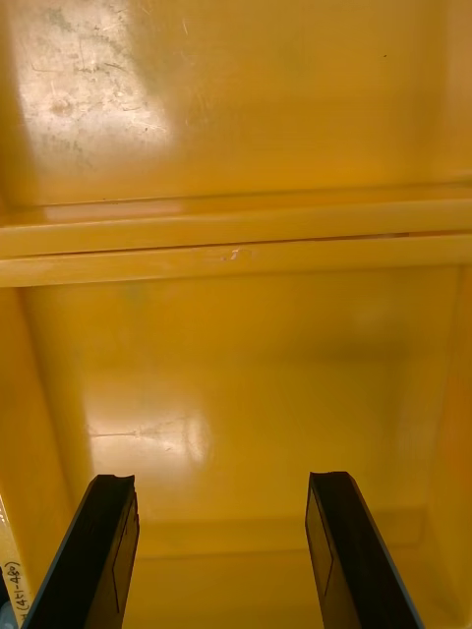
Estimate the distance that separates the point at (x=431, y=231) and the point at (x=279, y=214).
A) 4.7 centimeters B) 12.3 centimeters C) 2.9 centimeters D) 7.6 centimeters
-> D
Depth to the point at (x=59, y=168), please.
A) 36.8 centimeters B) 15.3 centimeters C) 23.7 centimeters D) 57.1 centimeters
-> C
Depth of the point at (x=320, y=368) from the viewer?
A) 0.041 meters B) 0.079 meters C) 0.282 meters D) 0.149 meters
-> C
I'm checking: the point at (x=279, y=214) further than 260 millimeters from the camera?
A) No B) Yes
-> A
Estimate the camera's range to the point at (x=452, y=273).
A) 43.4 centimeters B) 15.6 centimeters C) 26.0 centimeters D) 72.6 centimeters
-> C
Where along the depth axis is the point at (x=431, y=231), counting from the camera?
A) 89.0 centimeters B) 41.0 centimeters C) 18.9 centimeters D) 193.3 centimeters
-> C
